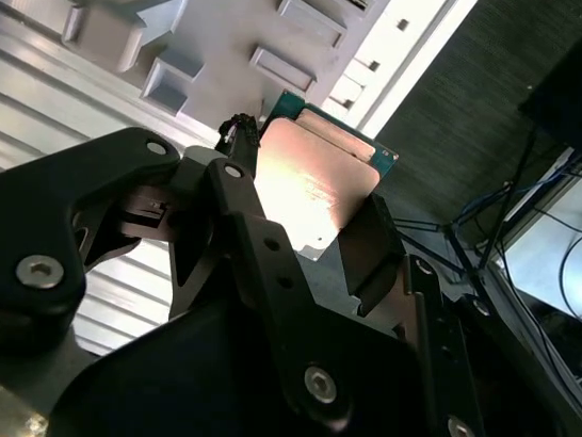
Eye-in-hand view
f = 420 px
- nearer the camera? the point at <423, 381> or the point at <407, 310>
Reply in plain English.
- The point at <423, 381> is nearer.
- What's the depth of the point at <376, 103> in this frame? A rough figure will do. Reply in plain English.
- About 385 millimetres from the camera.
- Compared with the point at <248, 17>, is the point at <36, 229> farther from the camera? Answer yes or no.
- no
